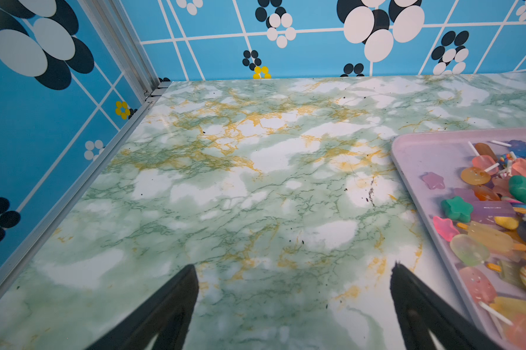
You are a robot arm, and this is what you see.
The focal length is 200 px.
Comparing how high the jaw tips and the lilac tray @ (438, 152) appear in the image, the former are lower.
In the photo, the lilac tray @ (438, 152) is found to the right of the gripper.
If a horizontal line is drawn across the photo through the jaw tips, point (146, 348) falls below it.
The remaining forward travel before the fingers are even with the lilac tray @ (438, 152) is 16.5 cm.
